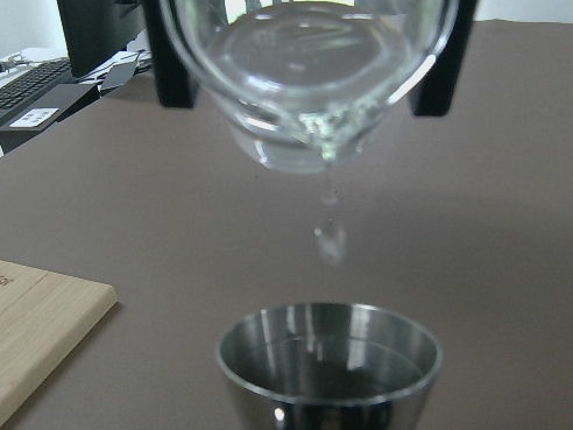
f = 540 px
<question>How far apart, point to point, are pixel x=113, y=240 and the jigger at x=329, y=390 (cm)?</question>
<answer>41.7</answer>
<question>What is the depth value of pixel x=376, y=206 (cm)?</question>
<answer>55.1</answer>
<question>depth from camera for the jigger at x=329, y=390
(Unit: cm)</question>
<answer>14.2</answer>
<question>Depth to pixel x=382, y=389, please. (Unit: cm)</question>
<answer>13.7</answer>
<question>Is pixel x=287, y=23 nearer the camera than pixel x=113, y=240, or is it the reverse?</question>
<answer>pixel x=287, y=23</answer>
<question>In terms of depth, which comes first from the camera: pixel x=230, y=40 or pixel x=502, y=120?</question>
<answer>pixel x=230, y=40</answer>
